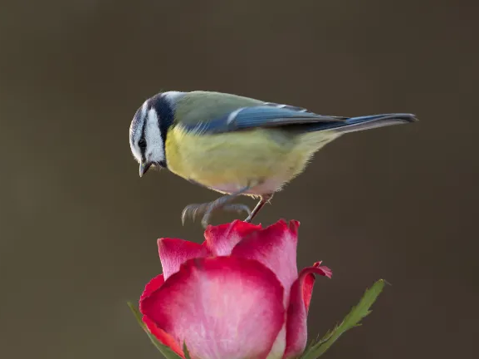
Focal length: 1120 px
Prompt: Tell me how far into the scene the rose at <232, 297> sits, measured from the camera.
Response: Roughly 42.6 cm

